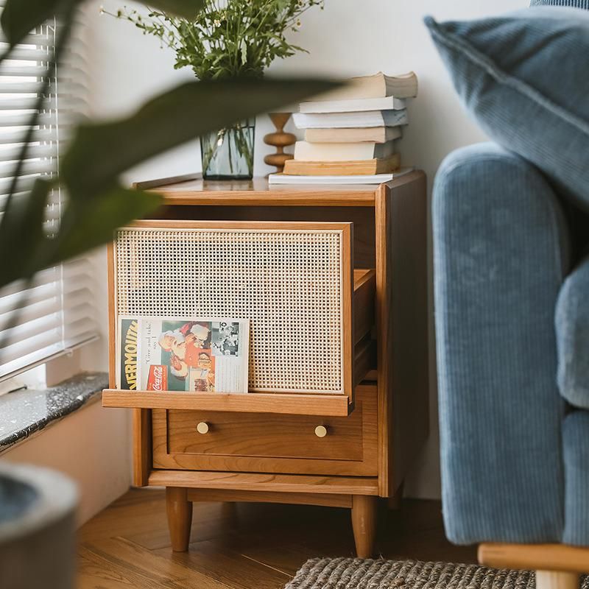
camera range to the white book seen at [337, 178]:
2.4 m.
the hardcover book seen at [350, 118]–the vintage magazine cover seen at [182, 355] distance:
0.5 m.
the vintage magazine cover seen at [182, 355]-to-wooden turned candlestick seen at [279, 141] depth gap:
0.4 m.
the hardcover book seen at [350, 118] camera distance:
2.5 m.
